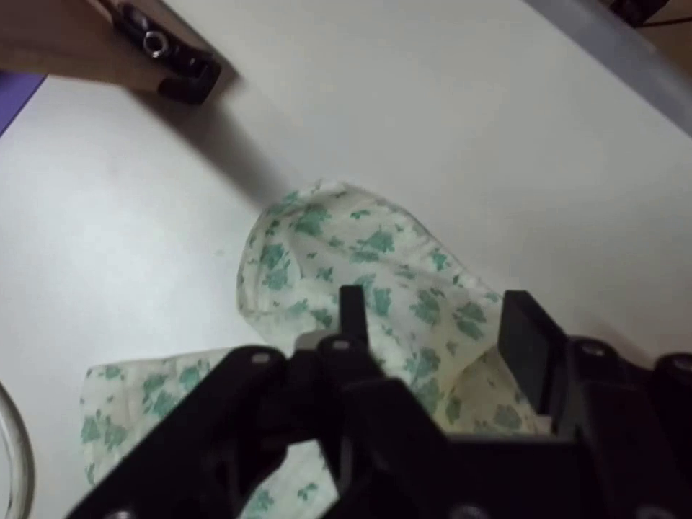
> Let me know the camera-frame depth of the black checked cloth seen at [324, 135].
I can't answer that: there isn't a black checked cloth in the photo.
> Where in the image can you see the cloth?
[373, 246]
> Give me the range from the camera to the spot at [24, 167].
317mm
